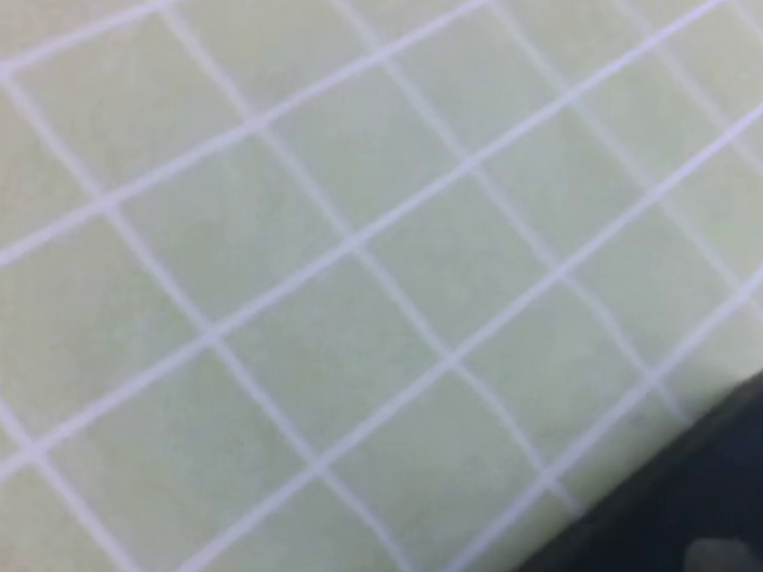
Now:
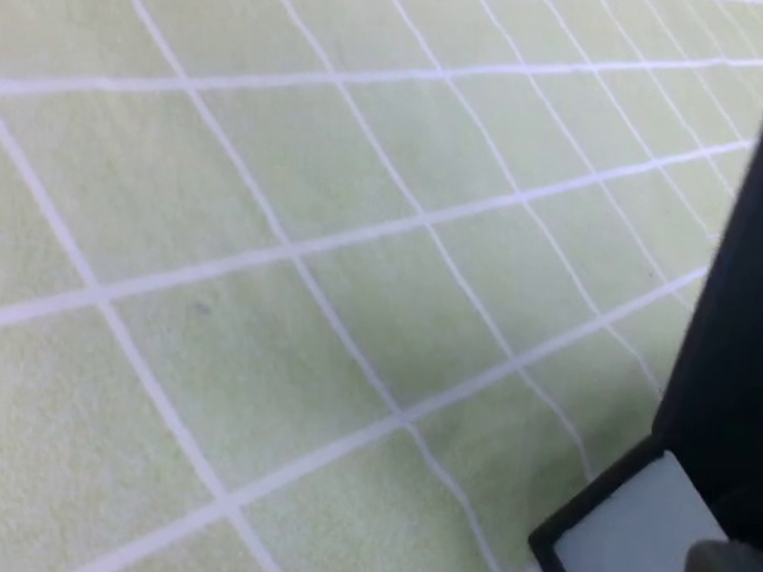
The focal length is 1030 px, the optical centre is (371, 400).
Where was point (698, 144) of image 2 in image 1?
[630, 37]
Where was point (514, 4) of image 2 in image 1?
out of view
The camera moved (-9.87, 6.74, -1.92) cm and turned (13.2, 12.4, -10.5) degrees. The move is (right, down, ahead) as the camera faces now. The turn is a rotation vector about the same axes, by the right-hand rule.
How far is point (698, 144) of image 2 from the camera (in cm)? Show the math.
Same point in image 1: (630, 37)
Lens distortion: small
With the camera's turn undone = (630, 37) rotated by (-13.2, -12.4, 10.5) degrees = (431, 324)
Shift in x = 431 − 698 = -267 px
Pixels from centre = 431 − 371 = 60 px
Depth = (focal length × move right − pixels from centre × move ahead) ÷ shift = (1030 × (-9.87) − 60 × (-1.92)) ÷ (-267) = (-10166.1 − (-115.2)) ÷ (-267) = -10050.9 ÷ (-267) = 37.6 cm
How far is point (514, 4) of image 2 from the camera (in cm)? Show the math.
Same point in image 1: out of view, so can't triangulate
Depth by eye ≈ 33.0 cm
